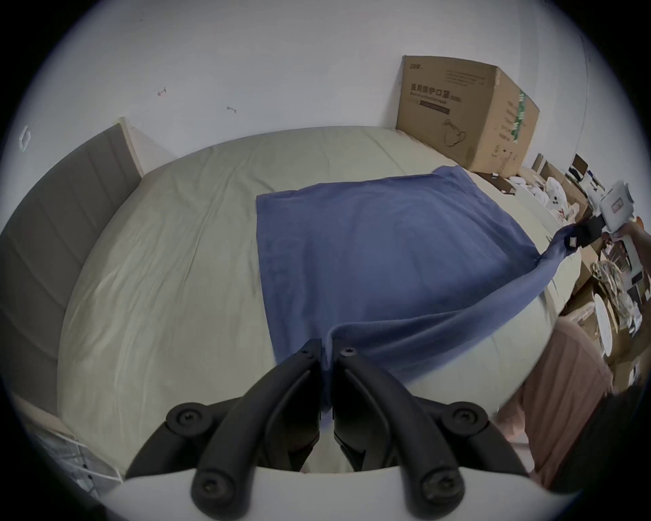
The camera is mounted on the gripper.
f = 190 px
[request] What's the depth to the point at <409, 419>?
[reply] approximately 4.3 centimetres
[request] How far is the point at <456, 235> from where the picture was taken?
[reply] approximately 32.4 centimetres
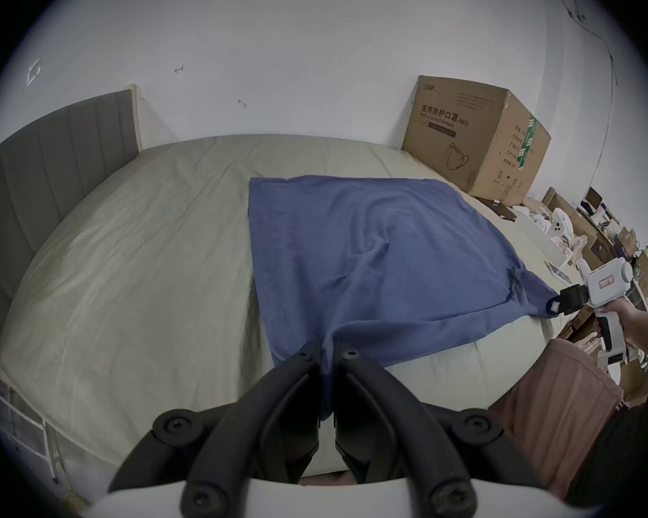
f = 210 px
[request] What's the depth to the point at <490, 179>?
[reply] approximately 66.0 centimetres
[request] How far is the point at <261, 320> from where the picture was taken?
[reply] approximately 21.9 centimetres
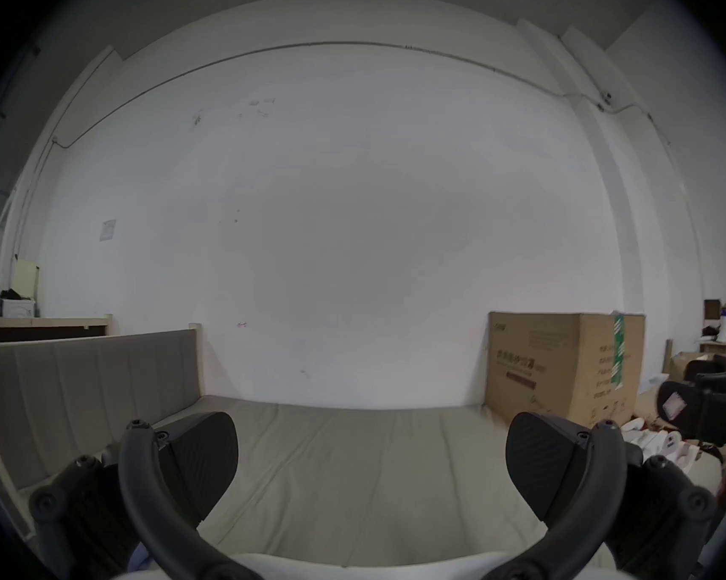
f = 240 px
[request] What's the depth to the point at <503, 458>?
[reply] approximately 55.8 centimetres
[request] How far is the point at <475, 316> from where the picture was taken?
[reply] approximately 114.2 centimetres
